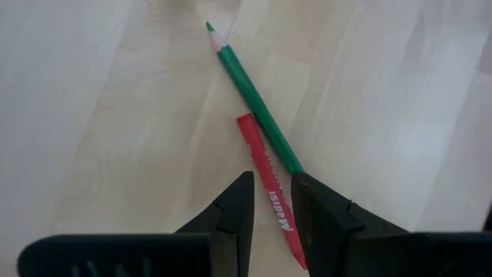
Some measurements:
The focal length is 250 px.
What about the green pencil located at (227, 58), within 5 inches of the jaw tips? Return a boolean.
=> true
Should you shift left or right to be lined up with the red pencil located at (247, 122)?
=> left
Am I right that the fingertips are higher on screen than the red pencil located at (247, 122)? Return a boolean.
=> false
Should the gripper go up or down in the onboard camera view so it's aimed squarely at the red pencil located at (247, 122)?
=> up
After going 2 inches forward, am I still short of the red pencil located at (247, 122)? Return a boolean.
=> false
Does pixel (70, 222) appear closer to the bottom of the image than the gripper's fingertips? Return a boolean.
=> true
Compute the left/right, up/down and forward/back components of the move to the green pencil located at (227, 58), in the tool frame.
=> left 0.8 inches, up 2.0 inches, forward 1.3 inches
